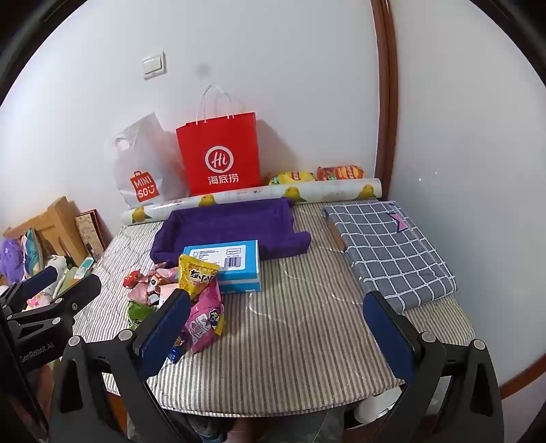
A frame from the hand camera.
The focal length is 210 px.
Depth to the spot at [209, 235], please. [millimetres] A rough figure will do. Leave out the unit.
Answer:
525
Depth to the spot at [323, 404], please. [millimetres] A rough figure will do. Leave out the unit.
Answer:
211
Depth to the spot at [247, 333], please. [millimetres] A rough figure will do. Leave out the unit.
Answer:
312
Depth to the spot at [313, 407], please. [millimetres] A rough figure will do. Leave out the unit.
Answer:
209
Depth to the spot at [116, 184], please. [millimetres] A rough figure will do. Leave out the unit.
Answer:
547
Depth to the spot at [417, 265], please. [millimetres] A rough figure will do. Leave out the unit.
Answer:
371
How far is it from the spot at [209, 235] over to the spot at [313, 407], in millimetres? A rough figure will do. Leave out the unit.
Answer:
451
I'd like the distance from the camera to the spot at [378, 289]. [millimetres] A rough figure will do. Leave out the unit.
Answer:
328
